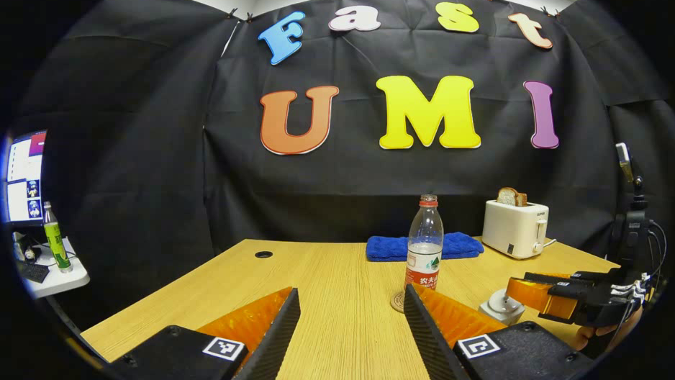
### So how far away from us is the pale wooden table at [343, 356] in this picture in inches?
In this image, the depth of the pale wooden table at [343, 356] is roughly 8.4 inches.

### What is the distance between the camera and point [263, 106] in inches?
From the lens, point [263, 106] is about 29.0 inches away.

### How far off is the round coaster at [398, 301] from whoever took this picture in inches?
The z-distance from the camera to the round coaster at [398, 301] is 13.2 inches.

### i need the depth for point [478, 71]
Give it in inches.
The depth at point [478, 71] is 22.9 inches.

